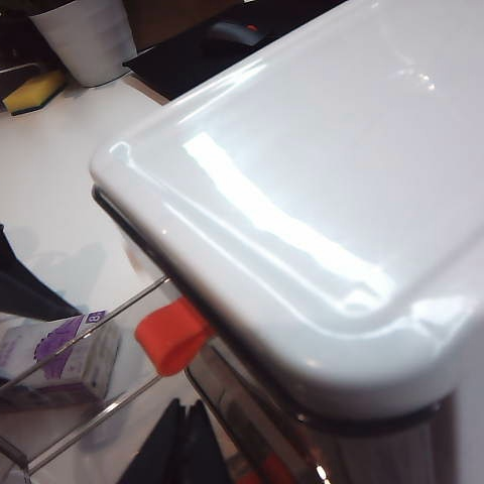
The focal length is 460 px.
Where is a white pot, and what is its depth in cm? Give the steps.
Pixel: (88, 32)
Edge pixels: (57, 53), (130, 26)
Size in the image = √((130 − 57)² + (53 − 26)²) = 78 px
True size ≈ 13.1 cm
Depth = focal length × true size ÷ size in the image = 460 × 13.1 ÷ 78 = 77.3 cm
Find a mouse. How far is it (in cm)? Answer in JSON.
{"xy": [227, 35], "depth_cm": 61.4}
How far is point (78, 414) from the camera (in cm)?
27.4
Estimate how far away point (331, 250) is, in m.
0.08
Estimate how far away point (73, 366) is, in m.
0.27
